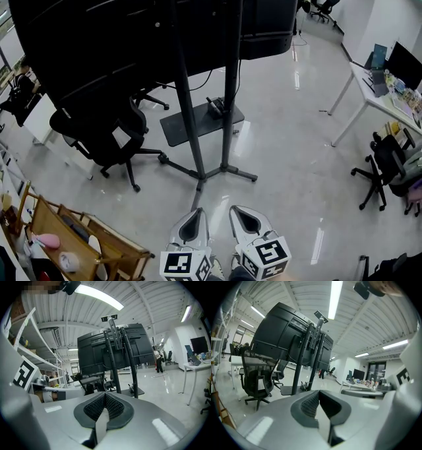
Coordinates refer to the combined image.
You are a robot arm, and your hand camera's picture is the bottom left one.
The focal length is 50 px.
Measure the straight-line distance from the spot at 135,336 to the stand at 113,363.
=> 0.442m
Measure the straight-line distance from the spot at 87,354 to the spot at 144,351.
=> 0.805m
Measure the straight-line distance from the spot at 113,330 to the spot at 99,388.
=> 1.000m
